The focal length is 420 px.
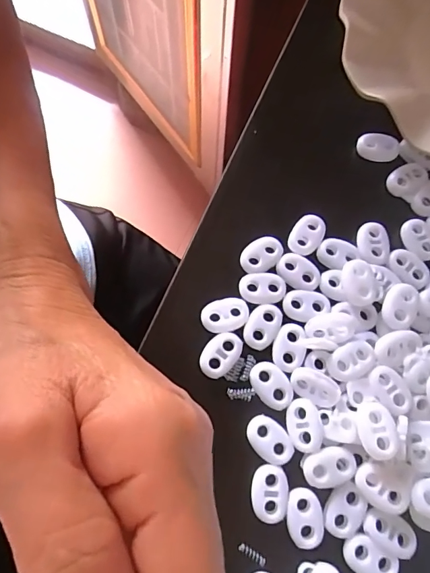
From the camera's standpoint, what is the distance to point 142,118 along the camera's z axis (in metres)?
1.069

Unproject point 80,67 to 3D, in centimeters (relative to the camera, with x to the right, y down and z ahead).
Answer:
(-36.9, -60.1, 115.7)

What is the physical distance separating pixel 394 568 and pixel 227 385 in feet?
0.327

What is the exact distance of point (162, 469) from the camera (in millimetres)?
105

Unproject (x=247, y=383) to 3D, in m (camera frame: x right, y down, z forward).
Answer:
(0.015, 0.044, 0.193)

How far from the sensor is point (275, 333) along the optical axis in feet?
0.648

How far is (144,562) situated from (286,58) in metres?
0.253

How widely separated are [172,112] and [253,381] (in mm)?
783

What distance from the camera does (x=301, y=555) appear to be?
0.175m

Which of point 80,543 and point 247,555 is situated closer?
point 80,543

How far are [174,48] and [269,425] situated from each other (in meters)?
0.735

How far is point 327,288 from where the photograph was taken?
20.7 centimetres

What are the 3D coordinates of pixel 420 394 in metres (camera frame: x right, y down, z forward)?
(0.092, 0.048, 0.188)

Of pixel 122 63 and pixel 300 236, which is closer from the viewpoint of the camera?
pixel 300 236

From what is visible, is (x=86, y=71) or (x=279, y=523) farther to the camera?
(x=86, y=71)

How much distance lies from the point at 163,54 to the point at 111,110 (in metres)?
0.478

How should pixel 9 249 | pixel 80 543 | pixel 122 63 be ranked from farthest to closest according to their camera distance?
pixel 122 63 > pixel 9 249 > pixel 80 543

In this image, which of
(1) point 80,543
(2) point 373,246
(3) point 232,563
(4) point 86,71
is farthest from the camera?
(4) point 86,71

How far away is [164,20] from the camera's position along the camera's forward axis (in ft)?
2.303

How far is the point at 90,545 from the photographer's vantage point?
9.5cm

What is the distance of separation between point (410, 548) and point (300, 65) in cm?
24.9

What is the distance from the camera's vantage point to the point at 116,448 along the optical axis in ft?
0.339

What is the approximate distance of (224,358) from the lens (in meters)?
0.193
